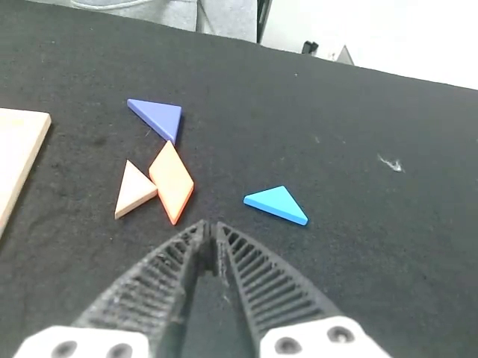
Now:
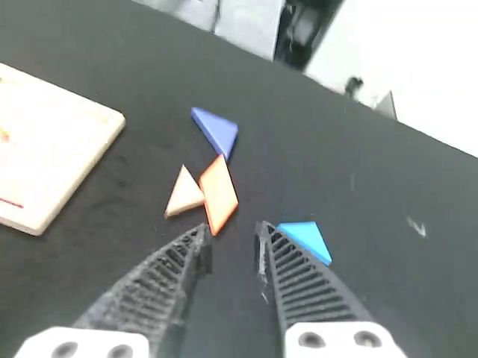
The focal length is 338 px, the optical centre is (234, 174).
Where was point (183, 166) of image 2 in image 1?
[127, 161]
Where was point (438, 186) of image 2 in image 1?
[404, 120]
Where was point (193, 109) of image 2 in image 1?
[129, 99]
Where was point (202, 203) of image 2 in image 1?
[156, 195]
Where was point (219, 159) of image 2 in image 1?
[166, 145]
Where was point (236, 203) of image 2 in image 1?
[193, 186]
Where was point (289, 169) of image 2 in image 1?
[246, 138]
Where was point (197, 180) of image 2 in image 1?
[146, 172]
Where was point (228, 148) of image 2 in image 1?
[175, 132]
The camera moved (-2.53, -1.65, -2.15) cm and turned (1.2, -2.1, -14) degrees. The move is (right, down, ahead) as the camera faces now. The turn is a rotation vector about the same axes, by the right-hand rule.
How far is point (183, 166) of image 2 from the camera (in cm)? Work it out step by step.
Match in image 1: (127, 161)
Lens distortion: small
Without the rotation = (127, 161) rotated by (-1.2, 2.1, 14) degrees = (146, 144)
Disparity in x = 146 − 183 = -37 px
Pixels from centre = 146 − 234 = -88 px
Depth = (focal length × move right − pixels from centre × move ahead) ÷ disparity = (338 × (-2.53) − (-88) × (-2.15)) ÷ (-37) = (-855.14 − 189.2) ÷ (-37) = -1044.34 ÷ (-37) = 28.2 cm
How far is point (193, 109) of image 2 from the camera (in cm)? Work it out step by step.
Match in image 1: (129, 99)
Lens distortion: small
Without the rotation = (129, 99) rotated by (-1.2, 2.1, 14) degrees = (163, 86)
Disparity in x = 163 − 193 = -30 px
Pixels from centre = 163 − 234 = -71 px
Depth = (focal length × move right − pixels from centre × move ahead) ÷ disparity = (338 × (-2.53) − (-71) × (-2.15)) ÷ (-30) = (-855.14 − 152.65) ÷ (-30) = -1007.79 ÷ (-30) = 33.6 cm
